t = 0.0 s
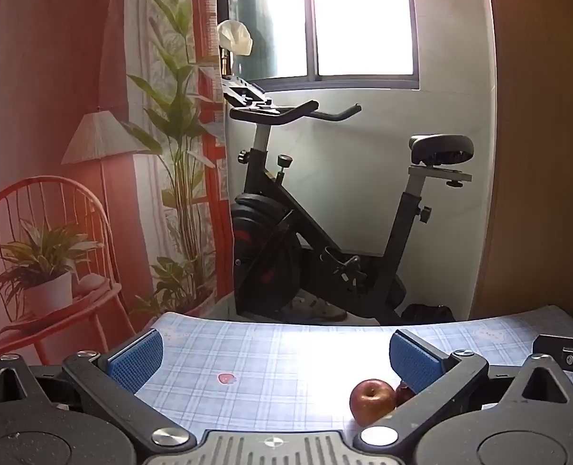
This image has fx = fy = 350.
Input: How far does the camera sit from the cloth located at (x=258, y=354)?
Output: 0.571 m.
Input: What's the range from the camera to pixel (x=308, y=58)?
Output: 1.487 m.
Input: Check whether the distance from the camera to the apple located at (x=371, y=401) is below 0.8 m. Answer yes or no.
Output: Yes.
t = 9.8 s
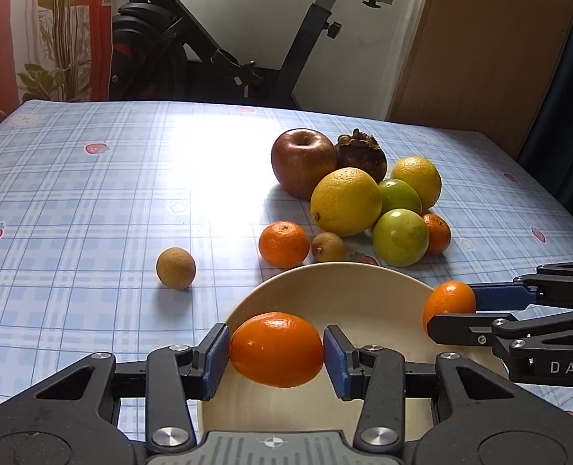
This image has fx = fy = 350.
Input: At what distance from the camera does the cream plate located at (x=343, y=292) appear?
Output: 0.237 m.
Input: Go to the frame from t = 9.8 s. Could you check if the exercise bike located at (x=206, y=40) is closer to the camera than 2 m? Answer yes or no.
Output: Yes.
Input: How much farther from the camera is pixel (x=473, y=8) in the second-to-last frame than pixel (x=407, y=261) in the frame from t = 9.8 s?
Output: 0.732 m.
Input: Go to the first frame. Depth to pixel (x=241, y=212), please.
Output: 1.352 m.
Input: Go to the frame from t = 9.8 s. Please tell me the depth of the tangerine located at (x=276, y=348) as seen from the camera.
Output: 0.134 m.
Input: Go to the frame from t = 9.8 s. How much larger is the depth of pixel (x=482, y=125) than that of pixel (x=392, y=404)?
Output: 0.596 m.
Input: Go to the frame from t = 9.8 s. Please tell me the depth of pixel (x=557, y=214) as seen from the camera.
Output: 0.467 m.
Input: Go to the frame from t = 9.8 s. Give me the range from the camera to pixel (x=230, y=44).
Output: 1.219 m.
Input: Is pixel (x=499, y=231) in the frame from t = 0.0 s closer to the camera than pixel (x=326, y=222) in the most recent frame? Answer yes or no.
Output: No.
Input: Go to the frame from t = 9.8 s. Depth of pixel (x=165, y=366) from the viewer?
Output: 0.087 m.
